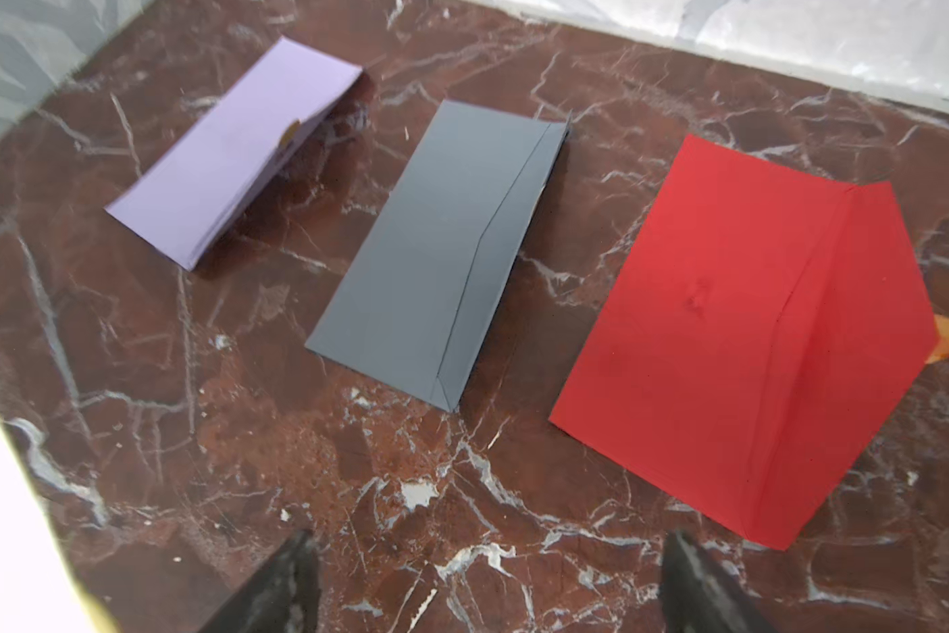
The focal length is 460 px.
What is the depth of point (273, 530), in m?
0.259
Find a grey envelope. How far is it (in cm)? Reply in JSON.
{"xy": [404, 323], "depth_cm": 30.2}
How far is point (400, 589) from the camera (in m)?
0.238
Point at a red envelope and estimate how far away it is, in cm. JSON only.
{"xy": [764, 337], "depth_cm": 26.6}
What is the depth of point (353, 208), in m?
0.351
